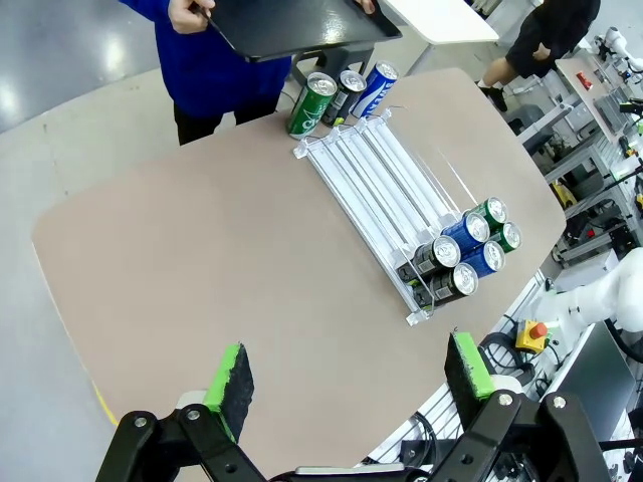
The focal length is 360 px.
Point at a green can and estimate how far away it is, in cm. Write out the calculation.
Location: (315, 95)
Edge pixels: (297, 100), (323, 112)
Size in the image = sqrt((323 - 297)**2 + (112 - 100)**2) = 29 px
True size ~ 4.8 cm
Depth = focal length * true size / size in the image = 360 * 4.8 / 29 = 59.6 cm
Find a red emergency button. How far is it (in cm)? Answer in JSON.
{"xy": [539, 330], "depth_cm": 80.0}
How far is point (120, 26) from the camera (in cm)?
163.8
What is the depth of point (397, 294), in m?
0.630
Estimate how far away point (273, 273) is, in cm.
56.3
